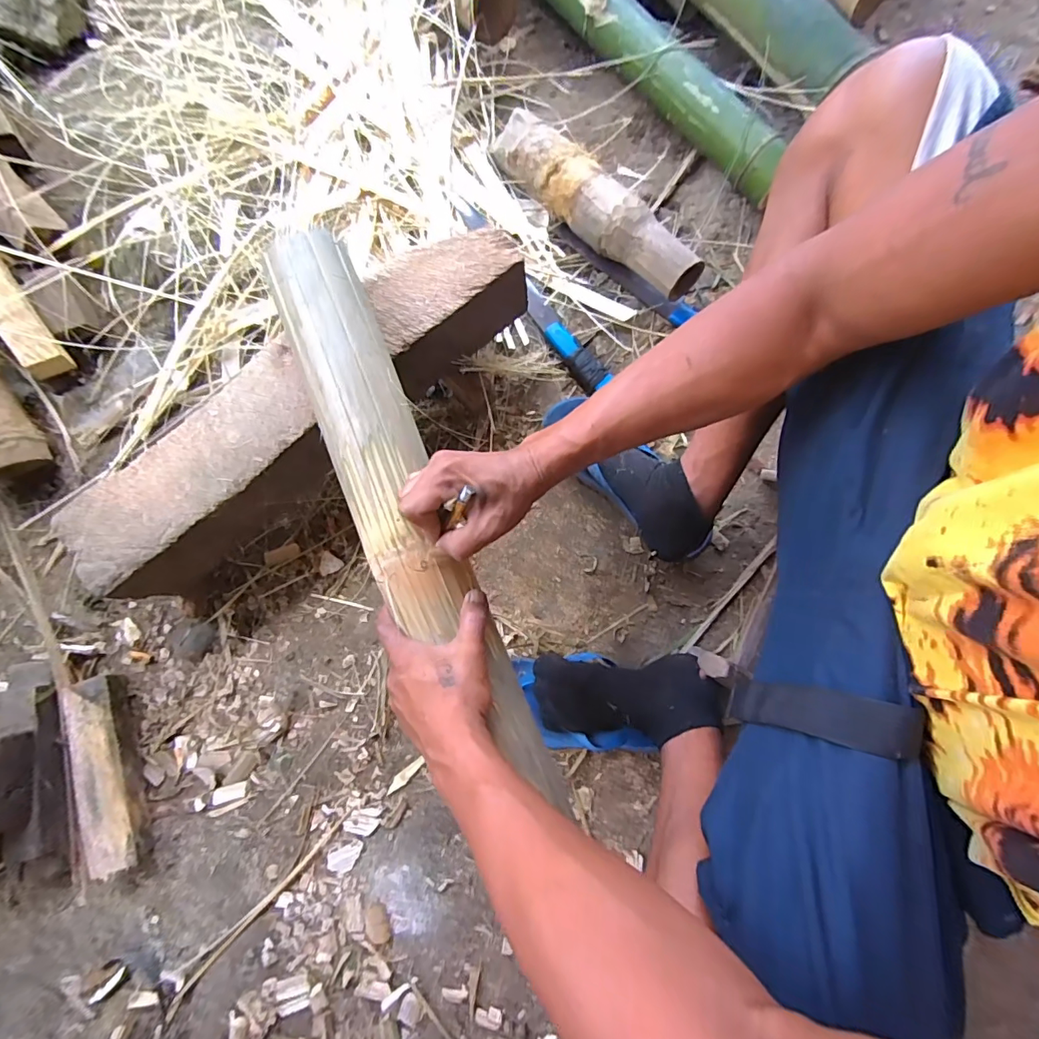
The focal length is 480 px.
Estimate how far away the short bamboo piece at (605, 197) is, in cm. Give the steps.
Edges: (504, 127), (692, 286)
True size ≈ 34.9 cm
Size in the image = √((692 − 504)² + (286 − 127)²) = 246 px
Depth = focal length × true size / size in the image = 480 × 34.9 / 246 = 68.1 cm
